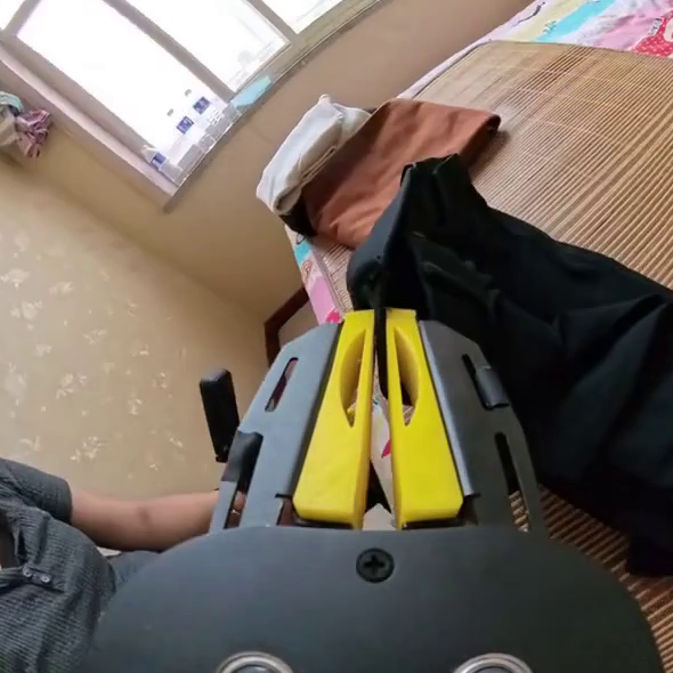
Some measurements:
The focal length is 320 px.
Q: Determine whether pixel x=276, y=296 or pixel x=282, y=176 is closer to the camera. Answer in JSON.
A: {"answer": "pixel x=282, y=176"}
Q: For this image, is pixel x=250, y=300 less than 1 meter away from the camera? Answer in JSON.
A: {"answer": false}
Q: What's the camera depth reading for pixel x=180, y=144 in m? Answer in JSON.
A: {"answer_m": 1.56}
